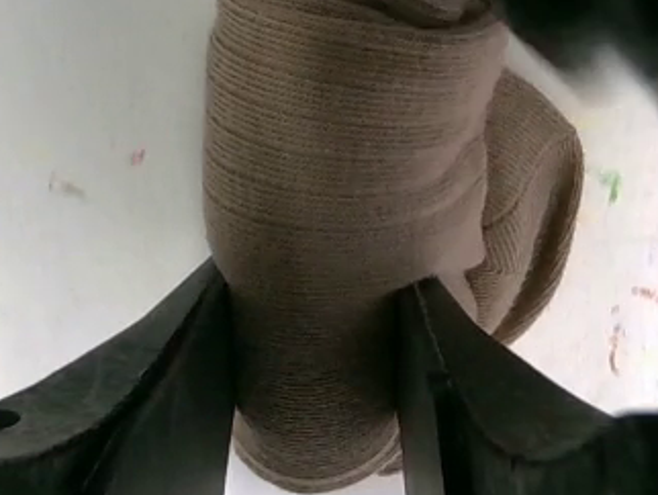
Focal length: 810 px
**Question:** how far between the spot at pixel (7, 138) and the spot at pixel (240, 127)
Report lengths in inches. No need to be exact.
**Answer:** 2

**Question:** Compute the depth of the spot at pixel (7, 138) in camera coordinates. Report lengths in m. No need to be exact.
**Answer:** 0.15

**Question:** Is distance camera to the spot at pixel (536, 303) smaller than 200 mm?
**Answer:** Yep

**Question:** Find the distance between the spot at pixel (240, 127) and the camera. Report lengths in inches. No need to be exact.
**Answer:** 4

